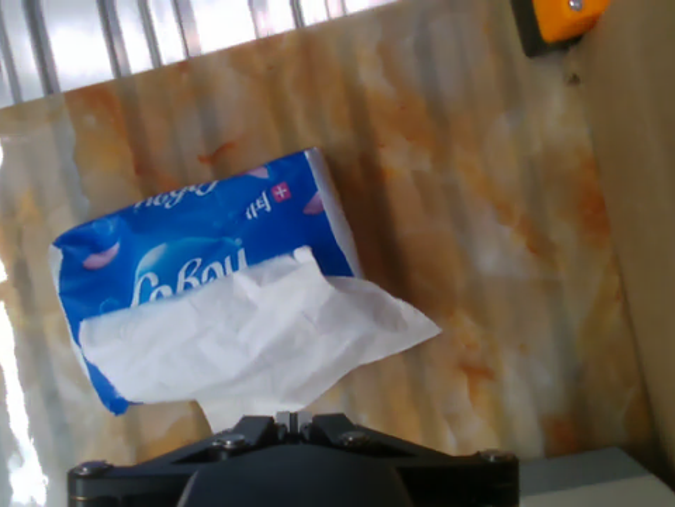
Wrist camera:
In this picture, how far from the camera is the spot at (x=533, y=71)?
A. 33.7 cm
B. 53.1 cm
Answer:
A
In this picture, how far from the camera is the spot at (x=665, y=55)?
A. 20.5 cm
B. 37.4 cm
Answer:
A
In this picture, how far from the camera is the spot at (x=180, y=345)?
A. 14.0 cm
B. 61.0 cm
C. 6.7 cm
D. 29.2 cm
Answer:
D
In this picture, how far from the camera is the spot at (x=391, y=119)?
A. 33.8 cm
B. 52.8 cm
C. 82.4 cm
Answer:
A
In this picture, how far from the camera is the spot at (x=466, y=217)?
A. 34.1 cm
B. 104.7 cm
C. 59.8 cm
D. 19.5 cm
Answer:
A
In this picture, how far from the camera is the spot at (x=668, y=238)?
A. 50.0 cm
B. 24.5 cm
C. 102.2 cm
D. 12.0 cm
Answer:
B
